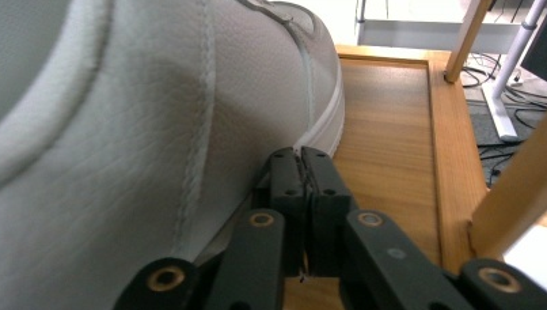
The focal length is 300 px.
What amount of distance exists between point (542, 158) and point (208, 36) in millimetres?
100

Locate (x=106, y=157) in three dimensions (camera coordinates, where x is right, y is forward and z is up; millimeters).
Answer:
(-42, 73, 0)

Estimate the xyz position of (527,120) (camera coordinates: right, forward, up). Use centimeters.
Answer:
(128.7, 149.0, 17.6)

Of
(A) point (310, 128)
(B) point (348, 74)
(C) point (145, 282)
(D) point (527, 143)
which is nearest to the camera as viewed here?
(C) point (145, 282)

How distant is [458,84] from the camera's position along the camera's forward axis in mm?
199

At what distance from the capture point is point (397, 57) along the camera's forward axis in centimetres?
23.6

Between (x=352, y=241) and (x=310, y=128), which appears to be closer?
(x=352, y=241)

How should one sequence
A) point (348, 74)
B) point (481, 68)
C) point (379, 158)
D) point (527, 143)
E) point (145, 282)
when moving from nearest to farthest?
point (145, 282) < point (527, 143) < point (379, 158) < point (348, 74) < point (481, 68)

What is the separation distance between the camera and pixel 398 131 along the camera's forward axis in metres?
0.17

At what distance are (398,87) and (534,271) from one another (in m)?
0.25

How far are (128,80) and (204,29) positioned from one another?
0.03 metres

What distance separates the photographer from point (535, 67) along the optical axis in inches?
63.02

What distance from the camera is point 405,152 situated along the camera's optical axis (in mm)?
158

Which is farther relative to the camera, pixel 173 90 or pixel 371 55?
pixel 371 55

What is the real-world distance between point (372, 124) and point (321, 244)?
0.12 meters

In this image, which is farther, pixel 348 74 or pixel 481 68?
pixel 481 68

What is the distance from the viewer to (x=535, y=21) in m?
1.34

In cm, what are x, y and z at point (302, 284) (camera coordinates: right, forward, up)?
(1.0, 9.9, -4.3)

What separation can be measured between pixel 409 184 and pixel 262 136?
8.4 centimetres

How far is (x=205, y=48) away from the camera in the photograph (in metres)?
0.08

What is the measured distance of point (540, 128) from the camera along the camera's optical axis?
0.283 feet

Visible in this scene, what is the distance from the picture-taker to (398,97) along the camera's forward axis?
19.9 centimetres
